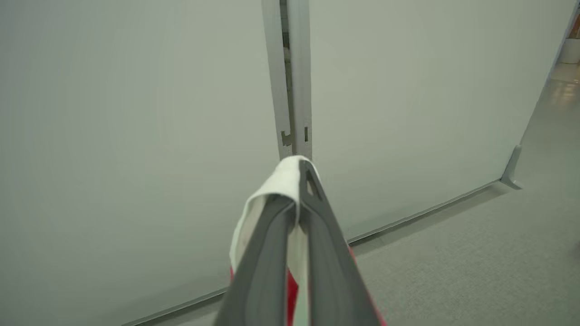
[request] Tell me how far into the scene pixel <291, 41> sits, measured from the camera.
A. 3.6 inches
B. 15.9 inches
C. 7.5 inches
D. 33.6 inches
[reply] B. 15.9 inches
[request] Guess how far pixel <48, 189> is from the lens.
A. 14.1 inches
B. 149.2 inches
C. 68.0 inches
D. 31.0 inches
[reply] A. 14.1 inches
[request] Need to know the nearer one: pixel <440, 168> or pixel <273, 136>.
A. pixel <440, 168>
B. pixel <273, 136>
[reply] B. pixel <273, 136>
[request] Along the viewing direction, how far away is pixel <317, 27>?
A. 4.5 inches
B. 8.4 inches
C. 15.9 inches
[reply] C. 15.9 inches
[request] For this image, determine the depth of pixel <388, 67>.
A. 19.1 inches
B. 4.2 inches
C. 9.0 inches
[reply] A. 19.1 inches
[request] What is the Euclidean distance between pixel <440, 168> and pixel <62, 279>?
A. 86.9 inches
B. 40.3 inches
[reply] B. 40.3 inches
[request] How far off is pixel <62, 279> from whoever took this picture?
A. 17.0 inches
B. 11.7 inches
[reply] A. 17.0 inches
